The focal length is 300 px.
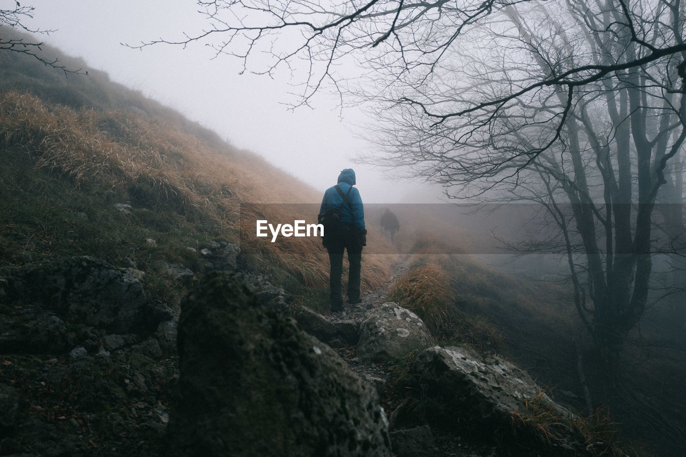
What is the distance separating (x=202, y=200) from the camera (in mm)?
6902

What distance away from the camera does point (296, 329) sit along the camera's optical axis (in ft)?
5.33

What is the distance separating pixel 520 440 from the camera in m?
2.38

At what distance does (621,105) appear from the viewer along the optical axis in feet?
24.6

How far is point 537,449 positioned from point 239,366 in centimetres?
245

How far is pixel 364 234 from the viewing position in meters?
5.35

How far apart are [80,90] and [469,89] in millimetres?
12620

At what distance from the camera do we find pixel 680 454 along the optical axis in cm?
512

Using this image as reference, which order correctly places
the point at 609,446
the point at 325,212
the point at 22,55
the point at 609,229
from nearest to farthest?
the point at 609,446, the point at 325,212, the point at 609,229, the point at 22,55

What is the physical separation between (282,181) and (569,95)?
1337 cm

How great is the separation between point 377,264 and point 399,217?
12.8 m

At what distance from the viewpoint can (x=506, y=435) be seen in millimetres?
2416

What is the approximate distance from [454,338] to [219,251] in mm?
4247

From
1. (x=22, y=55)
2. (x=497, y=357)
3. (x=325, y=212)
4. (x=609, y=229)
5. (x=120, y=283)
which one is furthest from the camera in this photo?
(x=22, y=55)

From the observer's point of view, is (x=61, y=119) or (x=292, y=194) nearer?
(x=61, y=119)

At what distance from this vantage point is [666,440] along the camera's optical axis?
5207 millimetres

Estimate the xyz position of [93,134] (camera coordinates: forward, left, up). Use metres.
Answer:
(7.02, 5.84, 2.20)

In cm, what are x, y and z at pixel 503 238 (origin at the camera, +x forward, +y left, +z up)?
(2003, -1073, -64)

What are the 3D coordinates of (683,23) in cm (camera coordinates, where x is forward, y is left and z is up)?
(497, -565, 340)

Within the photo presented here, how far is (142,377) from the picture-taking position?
231 cm

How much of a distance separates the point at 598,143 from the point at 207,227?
8069 mm

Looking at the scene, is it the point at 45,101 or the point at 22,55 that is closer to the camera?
the point at 45,101

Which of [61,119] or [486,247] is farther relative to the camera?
[486,247]
